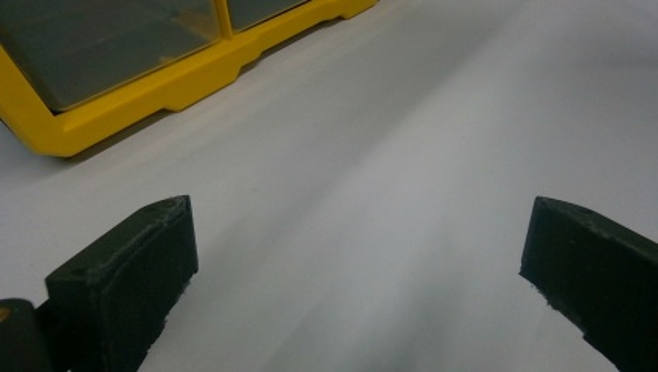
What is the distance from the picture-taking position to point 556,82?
0.259 metres

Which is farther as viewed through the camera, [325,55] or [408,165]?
[325,55]

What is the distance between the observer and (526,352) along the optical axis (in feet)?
0.434

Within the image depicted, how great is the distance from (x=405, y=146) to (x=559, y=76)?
0.159 m

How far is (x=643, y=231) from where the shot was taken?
0.170 m

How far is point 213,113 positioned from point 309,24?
12.8 centimetres

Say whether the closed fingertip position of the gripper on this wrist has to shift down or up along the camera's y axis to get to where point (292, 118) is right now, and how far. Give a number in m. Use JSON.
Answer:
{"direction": "up", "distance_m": 0.052}

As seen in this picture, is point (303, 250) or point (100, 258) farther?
point (303, 250)

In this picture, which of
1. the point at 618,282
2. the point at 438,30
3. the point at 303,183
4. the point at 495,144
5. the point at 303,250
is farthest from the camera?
the point at 438,30

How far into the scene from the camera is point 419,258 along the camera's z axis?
15.8cm

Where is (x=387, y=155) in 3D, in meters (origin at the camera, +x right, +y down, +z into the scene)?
(0.035, -0.018, 0.203)

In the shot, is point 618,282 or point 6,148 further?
point 6,148

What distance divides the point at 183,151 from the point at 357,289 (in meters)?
0.131

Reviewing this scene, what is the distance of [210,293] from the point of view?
0.145m

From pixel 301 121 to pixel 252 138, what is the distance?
0.114 ft

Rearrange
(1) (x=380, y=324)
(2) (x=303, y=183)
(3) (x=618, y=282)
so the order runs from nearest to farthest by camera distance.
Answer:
(3) (x=618, y=282), (1) (x=380, y=324), (2) (x=303, y=183)

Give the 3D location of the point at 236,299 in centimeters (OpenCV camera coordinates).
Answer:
(-4.0, 4.9, 14.4)

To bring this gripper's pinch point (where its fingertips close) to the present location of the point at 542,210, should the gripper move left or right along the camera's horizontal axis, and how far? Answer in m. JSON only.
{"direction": "right", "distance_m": 0.038}

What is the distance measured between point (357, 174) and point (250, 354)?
0.347 feet

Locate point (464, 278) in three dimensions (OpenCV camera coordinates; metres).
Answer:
(0.062, 0.042, 0.152)

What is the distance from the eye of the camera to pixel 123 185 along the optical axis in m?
0.183

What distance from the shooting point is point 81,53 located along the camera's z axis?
175mm

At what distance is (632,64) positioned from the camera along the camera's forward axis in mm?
278

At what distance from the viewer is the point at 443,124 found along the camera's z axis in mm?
223

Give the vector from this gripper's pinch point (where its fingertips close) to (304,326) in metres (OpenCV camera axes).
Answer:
(-0.019, 0.050, 0.024)

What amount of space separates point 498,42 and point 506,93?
8.2 centimetres

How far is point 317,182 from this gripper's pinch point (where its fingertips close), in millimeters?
77
